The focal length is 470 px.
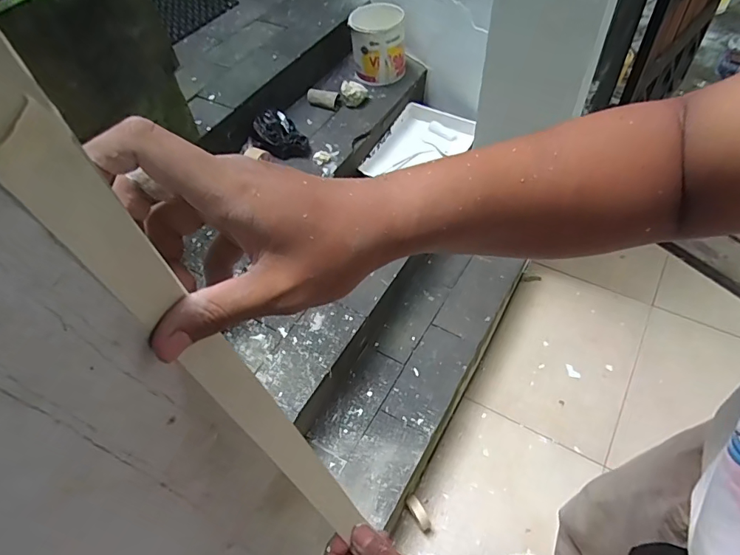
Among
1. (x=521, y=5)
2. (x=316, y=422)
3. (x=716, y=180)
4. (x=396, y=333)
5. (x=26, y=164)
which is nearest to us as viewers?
(x=26, y=164)

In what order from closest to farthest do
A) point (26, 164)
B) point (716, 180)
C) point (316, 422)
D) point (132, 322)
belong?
point (26, 164) < point (132, 322) < point (716, 180) < point (316, 422)

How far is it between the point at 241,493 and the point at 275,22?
5.274 ft

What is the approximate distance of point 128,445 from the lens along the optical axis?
230 millimetres

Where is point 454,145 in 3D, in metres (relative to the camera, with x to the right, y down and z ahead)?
(0.282, -0.442, 1.554)

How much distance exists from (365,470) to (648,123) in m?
1.031

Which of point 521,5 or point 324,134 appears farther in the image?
point 324,134

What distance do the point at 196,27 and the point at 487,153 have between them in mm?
1694

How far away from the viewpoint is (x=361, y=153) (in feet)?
4.779

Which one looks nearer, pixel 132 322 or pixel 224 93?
pixel 132 322

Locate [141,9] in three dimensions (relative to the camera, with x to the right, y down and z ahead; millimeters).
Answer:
(-462, -543, 943)

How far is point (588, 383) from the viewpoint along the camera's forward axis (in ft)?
4.674

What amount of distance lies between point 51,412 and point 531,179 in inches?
10.48

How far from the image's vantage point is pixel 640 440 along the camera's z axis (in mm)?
1305

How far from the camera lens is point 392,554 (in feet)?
1.130

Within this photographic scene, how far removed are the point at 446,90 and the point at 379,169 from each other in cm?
38.9

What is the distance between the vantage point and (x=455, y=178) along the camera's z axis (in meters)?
0.264

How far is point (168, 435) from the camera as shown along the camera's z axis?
253 millimetres

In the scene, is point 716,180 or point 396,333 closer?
point 716,180

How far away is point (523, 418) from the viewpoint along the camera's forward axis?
1361mm

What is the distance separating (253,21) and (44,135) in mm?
1685

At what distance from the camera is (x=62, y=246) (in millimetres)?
160

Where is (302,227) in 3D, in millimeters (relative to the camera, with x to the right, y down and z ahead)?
(-32, -23, 218)
